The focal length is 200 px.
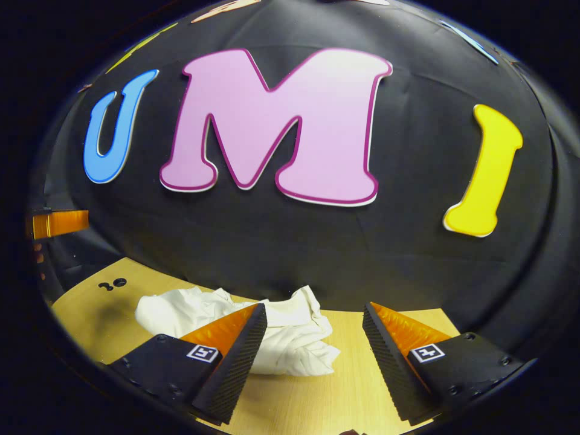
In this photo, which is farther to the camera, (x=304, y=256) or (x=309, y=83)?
(x=304, y=256)

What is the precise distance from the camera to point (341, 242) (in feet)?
1.126

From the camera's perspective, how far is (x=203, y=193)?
327mm

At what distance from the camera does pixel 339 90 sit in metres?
0.235

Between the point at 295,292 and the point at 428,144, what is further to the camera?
the point at 295,292

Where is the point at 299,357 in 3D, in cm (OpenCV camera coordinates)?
(1.1, 31.4, 29.0)

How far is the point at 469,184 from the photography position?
25.0 cm

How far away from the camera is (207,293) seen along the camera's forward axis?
1.499ft

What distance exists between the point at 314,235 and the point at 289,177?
0.127 metres

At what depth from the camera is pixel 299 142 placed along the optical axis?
0.272 meters

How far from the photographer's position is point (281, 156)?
0.283 metres

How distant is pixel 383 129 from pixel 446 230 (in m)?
0.261

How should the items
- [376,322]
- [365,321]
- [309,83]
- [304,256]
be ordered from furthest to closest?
[304,256]
[309,83]
[365,321]
[376,322]

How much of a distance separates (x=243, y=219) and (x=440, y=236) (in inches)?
15.49

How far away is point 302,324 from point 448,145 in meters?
0.520

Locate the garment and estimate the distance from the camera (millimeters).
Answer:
[287, 341], 335 millimeters

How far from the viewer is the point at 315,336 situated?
0.353m

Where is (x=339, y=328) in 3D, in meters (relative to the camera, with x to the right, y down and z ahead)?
(0.112, 0.305, 0.385)

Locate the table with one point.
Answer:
[314,399]
